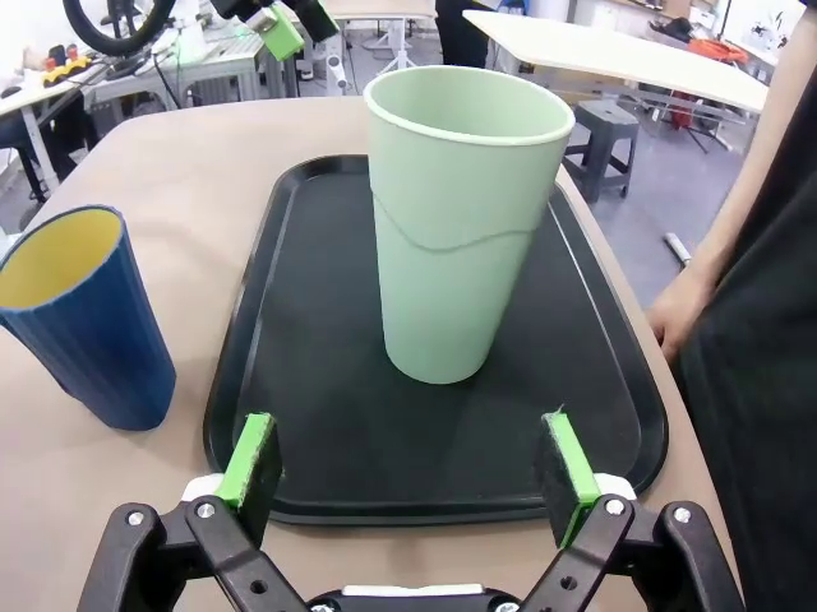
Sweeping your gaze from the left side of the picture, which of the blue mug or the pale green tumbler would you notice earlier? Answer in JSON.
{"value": "the blue mug"}
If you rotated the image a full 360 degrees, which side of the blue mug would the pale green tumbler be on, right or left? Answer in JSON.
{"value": "right"}
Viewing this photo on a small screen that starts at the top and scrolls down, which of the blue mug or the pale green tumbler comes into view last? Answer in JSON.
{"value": "the blue mug"}
